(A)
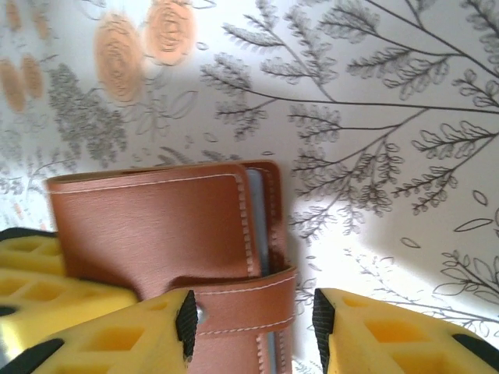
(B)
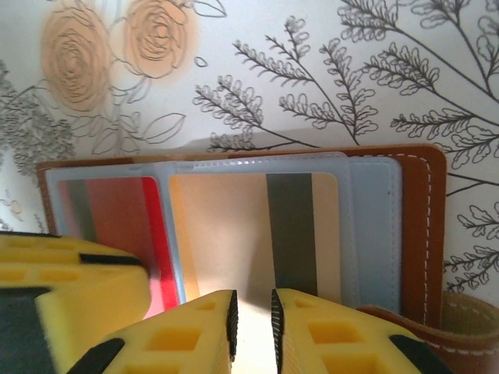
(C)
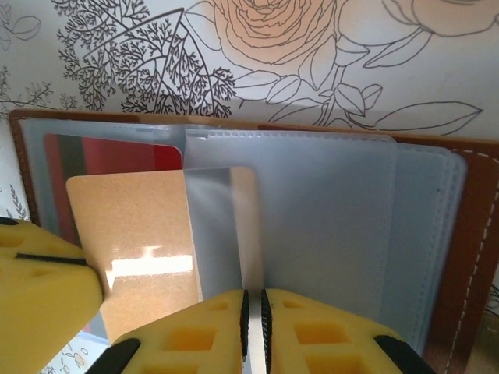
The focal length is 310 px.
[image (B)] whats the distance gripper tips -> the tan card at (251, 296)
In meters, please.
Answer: 0.005 meters
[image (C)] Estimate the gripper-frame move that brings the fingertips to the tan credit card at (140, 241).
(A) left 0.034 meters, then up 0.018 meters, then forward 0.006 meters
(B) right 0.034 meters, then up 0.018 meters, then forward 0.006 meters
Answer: A
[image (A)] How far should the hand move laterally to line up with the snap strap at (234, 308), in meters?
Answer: left 0.007 meters
